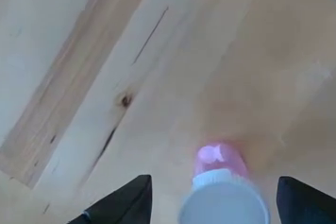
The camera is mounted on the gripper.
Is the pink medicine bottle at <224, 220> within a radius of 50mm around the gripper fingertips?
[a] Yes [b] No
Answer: a
